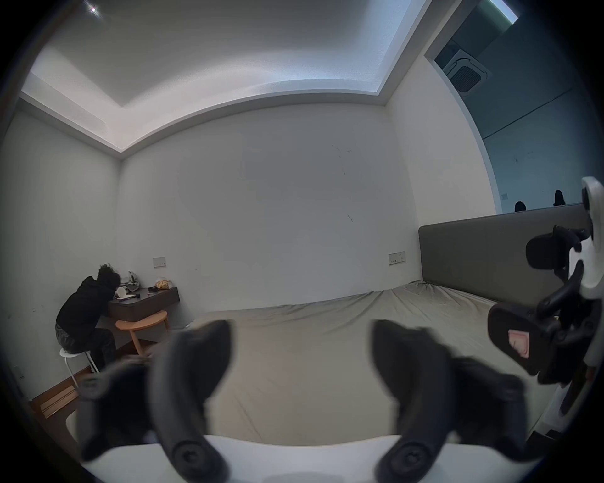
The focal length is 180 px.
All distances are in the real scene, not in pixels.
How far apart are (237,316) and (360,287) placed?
1.012 metres

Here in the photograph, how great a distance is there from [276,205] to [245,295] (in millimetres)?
784

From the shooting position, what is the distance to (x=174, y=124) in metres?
1.223

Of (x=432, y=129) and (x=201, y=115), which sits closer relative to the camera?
(x=432, y=129)

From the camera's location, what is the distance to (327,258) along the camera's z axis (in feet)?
4.633

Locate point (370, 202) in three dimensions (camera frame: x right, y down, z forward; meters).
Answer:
(0.579, -0.344, 1.433)

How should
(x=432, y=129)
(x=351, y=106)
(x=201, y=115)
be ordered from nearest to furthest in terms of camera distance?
(x=432, y=129) → (x=201, y=115) → (x=351, y=106)

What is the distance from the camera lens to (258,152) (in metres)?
1.398

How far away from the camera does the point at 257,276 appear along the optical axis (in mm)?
1389

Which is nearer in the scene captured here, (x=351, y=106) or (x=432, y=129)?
(x=432, y=129)

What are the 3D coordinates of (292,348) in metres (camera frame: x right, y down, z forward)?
(-0.046, 0.515, 0.767)

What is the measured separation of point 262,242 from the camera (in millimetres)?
1393

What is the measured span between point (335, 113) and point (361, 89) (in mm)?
433

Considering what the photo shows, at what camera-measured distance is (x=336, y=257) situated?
55.72 inches

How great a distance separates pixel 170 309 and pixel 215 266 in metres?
0.722

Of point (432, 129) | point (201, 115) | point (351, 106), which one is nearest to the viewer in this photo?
point (432, 129)

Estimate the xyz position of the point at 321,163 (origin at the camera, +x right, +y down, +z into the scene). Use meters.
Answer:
(0.167, -0.669, 1.422)

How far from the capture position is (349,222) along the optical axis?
4.670 feet

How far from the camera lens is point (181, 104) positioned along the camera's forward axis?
4.177ft

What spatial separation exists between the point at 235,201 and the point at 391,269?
145.3cm

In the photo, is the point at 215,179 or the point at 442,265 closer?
the point at 442,265

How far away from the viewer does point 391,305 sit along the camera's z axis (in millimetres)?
1071

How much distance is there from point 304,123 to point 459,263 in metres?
1.724
